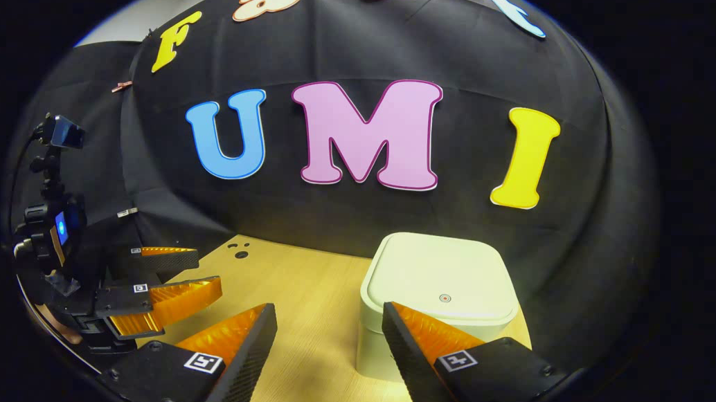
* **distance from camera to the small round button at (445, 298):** 22.4cm.
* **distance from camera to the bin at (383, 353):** 23.8cm.
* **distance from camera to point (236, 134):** 54.0cm.
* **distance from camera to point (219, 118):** 51.5cm.
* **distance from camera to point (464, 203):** 53.6cm.
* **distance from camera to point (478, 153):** 46.4cm.
